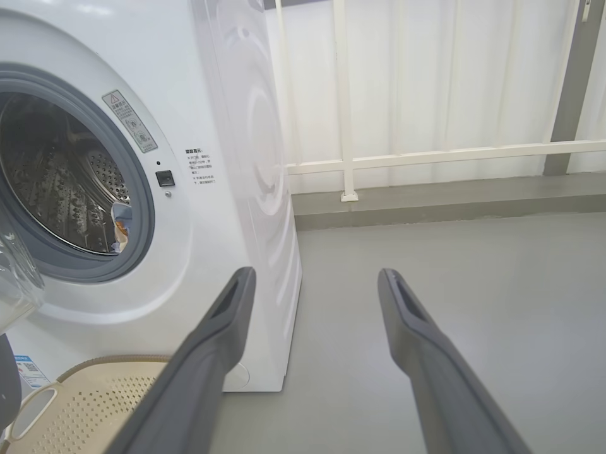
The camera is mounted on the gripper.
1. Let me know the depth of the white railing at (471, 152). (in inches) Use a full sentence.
Measured from the camera, the white railing at (471, 152) is 52.0 inches away.
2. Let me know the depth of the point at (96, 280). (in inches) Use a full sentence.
Measured from the camera, the point at (96, 280) is 21.0 inches away.
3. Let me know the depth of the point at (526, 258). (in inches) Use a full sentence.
Measured from the camera, the point at (526, 258) is 37.9 inches away.
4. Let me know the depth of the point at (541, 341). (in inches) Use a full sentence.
Measured from the camera, the point at (541, 341) is 26.1 inches away.
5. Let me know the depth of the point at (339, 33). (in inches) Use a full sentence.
Measured from the camera, the point at (339, 33) is 46.9 inches away.
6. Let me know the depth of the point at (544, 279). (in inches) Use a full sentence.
Measured from the camera, the point at (544, 279) is 33.7 inches away.
